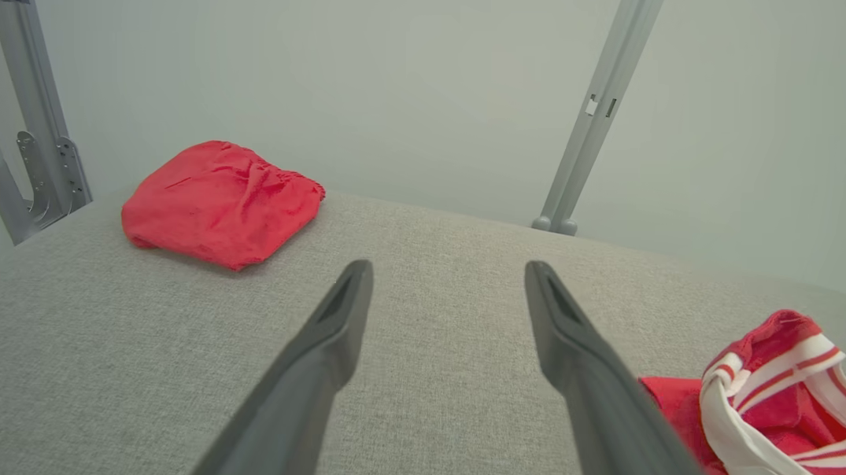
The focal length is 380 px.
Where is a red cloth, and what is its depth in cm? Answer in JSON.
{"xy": [218, 208], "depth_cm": 31.8}
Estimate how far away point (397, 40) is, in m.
0.607
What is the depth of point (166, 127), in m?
0.658
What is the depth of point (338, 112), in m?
0.660
